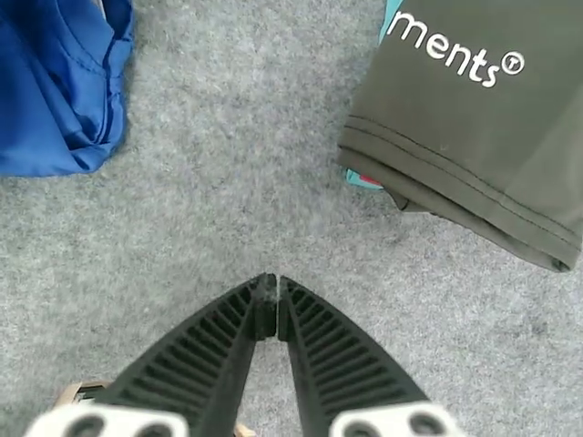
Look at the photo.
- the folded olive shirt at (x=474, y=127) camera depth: 9 in
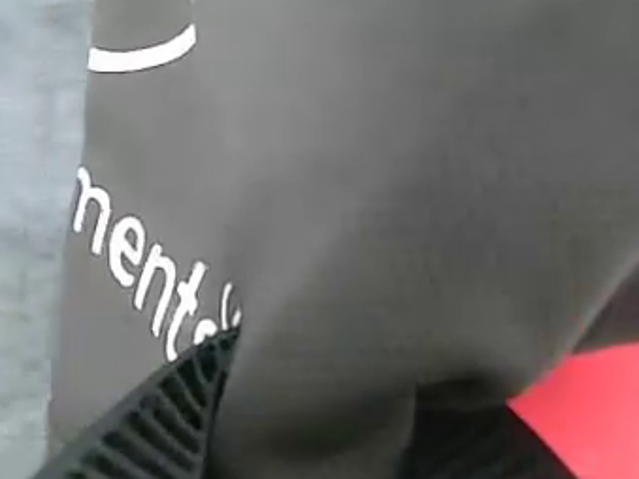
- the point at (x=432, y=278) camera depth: 4 in
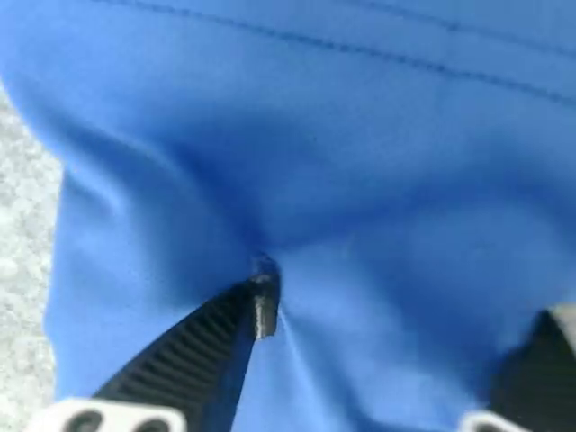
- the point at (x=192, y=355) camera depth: 4 in
